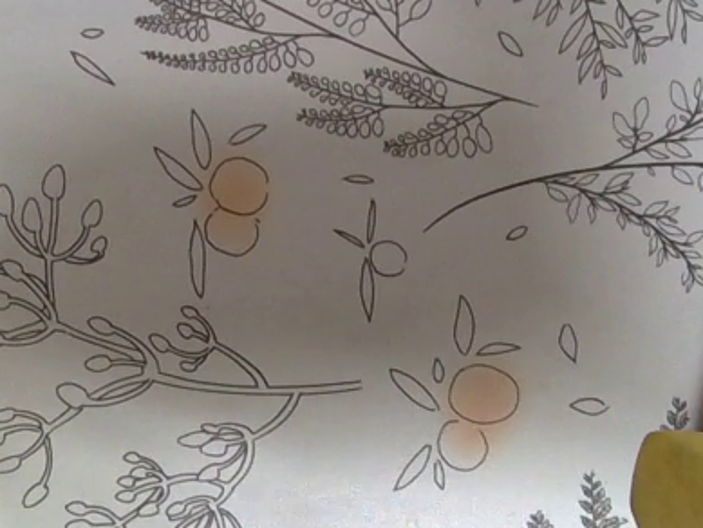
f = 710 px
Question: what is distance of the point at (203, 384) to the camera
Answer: 13 cm from the camera.

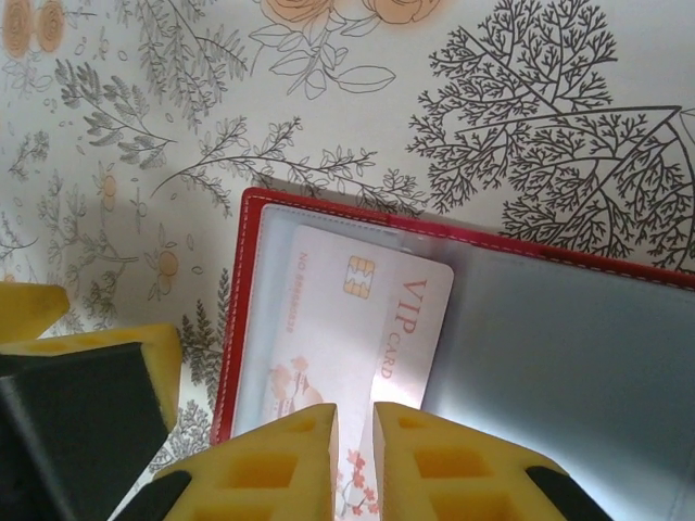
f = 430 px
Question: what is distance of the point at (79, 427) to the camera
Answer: 12 cm from the camera.

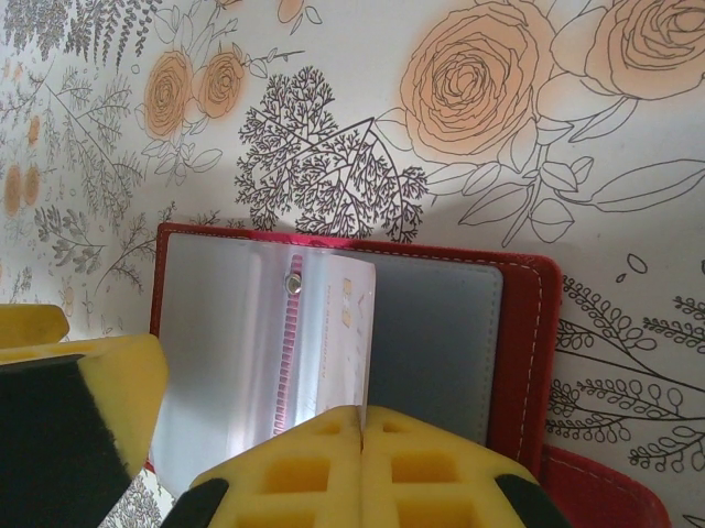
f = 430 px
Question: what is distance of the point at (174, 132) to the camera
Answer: 19 cm from the camera.

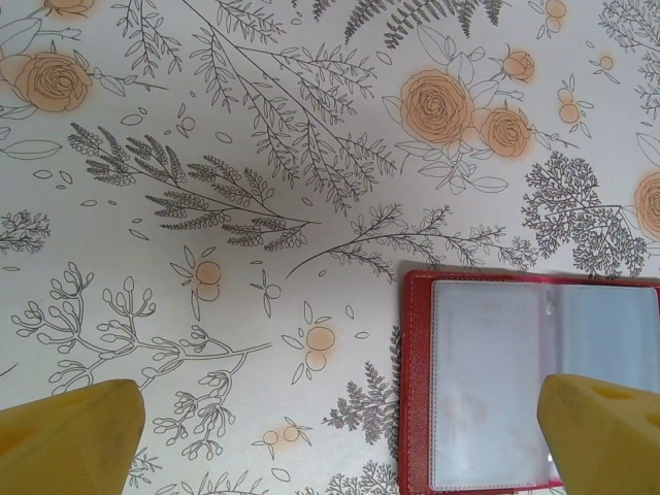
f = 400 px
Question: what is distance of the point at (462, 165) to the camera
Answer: 21 cm from the camera.

